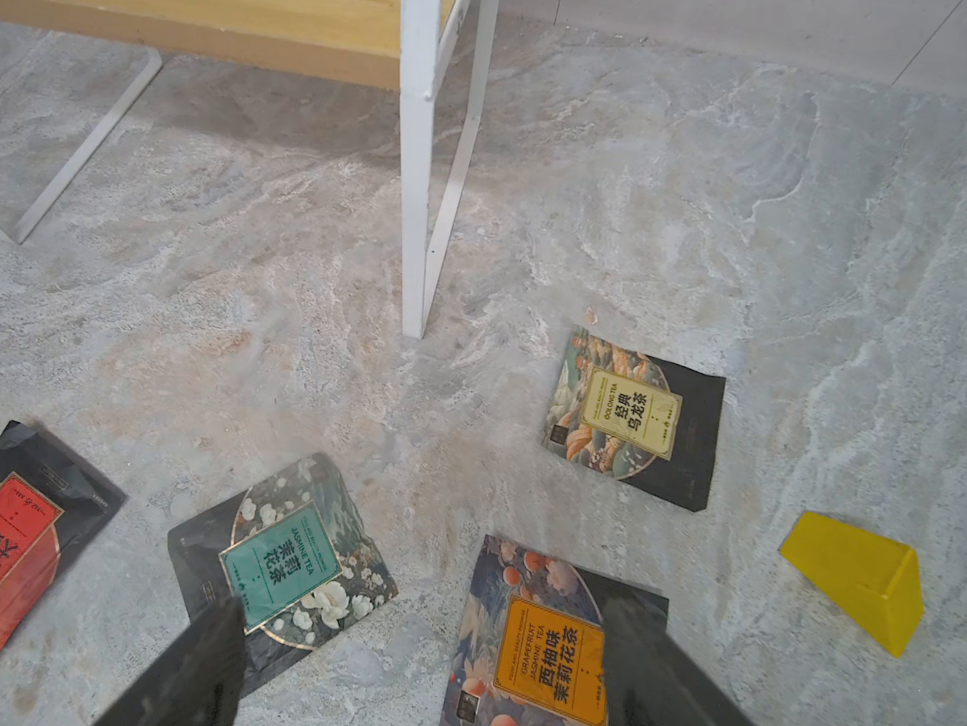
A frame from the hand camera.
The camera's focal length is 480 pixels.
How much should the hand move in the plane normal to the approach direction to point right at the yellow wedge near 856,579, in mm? 197 mm right / 98 mm down
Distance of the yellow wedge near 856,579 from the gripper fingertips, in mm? Approximately 238 mm
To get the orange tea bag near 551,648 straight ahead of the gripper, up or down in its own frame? Down
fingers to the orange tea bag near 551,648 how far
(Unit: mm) Approximately 159 mm
